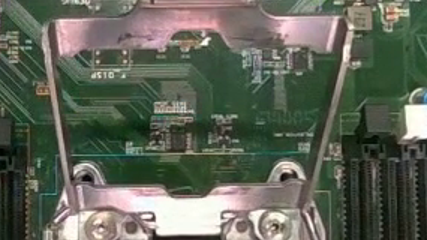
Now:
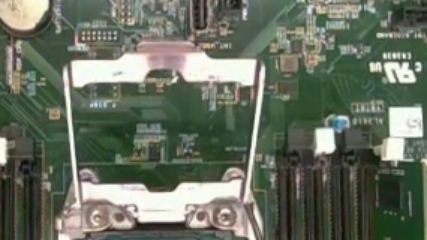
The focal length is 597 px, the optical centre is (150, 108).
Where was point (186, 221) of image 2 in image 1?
[222, 233]
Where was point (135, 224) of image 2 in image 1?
[152, 237]
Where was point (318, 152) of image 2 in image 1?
[408, 138]
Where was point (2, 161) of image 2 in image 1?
out of view
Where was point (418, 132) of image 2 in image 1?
out of view
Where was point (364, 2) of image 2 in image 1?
out of view
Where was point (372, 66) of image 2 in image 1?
out of view
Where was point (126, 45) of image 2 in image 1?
out of view
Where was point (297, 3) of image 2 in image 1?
out of view
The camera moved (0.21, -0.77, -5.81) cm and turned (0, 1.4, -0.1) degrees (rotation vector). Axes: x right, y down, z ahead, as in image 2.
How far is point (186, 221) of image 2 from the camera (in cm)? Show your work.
Match in image 1: (222, 233)
Lens distortion: small
Corrected for the turn = (222, 233) rotated by (0, -1.4, 0.1) degrees = (207, 233)
Shift in x = 207 - 186 = 21 px
Pixels from centre = 207 - 150 = 57 px
Depth = (focal length · move right - pixels from centre · move ahead) / shift = (597 · 0.21 - 57 · (-5.81)) / 21 = (125.37 - (-331.17)) / 21 = 456.54 / 21 = 21.7 cm
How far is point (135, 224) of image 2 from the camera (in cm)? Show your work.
Match in image 1: (152, 237)
Lens distortion: small
Corrected for the turn = (152, 237) rotated by (0, -1.4, 0.1) degrees = (137, 237)
Shift in y = 237 - 224 = 13 px
Pixels from centre = 237 - 108 = 129 px
Depth = (focal length · move down - pixels from centre · move ahead) / shift = (597 · (-0.77) - 129 · (-5.81)) / 13 = (-459.69 - (-749.49)) / 13 = 289.8 / 13 = 22.3 cm
